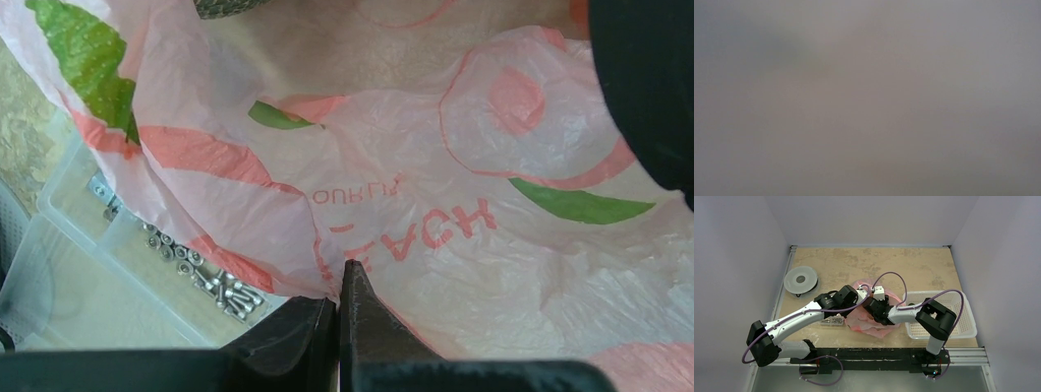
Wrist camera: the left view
Q1. what depth is pixel (382,71) at
A1. ~0.236 metres

Q2. Measure pixel (169,328) to pixel (438,158), straight line.
A2. ~0.248 metres

Q3. What's nearer the camera in this picture, pixel (438,158) or pixel (107,193)?
A3. Pixel (438,158)

Q4. How much distance separates the camera from pixel (172,301)?
A4. ~0.310 metres

Q5. How far is pixel (50,123) from me, looking through this camera?
A5. ~0.301 metres

Q6. Order pixel (169,328) and pixel (65,161) by distance to the camera: which is closest?
A6. Pixel (65,161)

